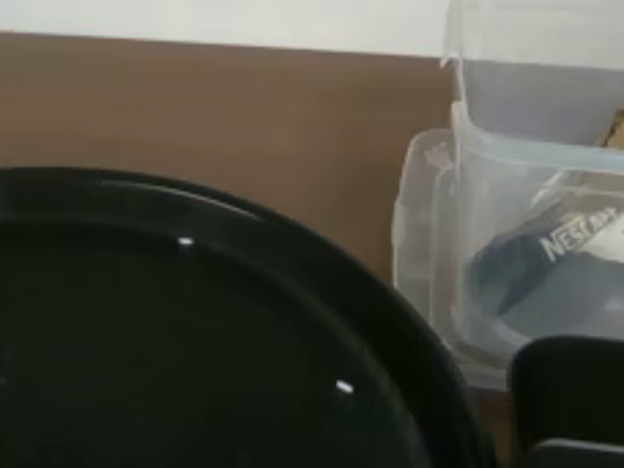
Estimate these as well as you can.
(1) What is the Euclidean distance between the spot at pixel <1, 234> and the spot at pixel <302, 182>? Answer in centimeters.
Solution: roughly 16cm
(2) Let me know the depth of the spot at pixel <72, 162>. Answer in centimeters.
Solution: It's about 49cm away.
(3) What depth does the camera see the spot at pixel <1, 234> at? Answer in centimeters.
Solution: It's about 42cm away.
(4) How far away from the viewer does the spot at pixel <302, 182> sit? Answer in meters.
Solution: Looks like 0.48m.
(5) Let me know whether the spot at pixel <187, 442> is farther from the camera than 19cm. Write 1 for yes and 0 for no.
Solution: 1
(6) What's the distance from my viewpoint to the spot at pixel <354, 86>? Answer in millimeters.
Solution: 578mm from the camera.
